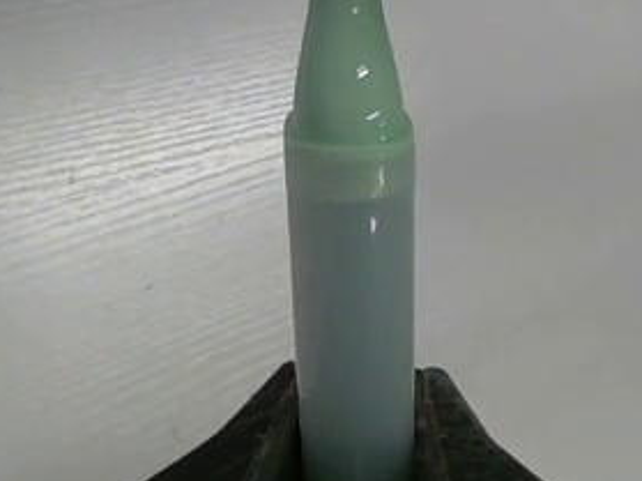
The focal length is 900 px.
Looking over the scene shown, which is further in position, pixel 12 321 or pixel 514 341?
pixel 514 341

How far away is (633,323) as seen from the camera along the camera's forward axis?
1.318ft

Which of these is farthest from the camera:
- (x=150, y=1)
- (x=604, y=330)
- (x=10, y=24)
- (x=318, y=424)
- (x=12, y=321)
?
(x=604, y=330)

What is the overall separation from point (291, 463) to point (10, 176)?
249mm

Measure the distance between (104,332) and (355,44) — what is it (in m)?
0.24

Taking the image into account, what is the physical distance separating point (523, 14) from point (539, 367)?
0.550 ft

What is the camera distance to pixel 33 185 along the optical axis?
1.060ft

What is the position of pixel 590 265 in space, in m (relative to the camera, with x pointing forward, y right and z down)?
(0.401, 0.123, 0.012)

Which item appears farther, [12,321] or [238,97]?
[238,97]

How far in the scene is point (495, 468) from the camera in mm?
94

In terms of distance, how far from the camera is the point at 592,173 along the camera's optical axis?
0.41 m

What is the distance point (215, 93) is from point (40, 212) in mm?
82

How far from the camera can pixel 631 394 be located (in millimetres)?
391

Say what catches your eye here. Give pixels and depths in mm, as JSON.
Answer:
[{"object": "pale-green marker", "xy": [353, 247], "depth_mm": 97}]

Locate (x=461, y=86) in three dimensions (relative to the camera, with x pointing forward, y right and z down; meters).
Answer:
(0.400, 0.063, -0.068)

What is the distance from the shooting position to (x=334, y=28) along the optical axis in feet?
0.31

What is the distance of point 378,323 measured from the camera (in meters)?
0.10

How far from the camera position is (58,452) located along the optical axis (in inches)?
11.92
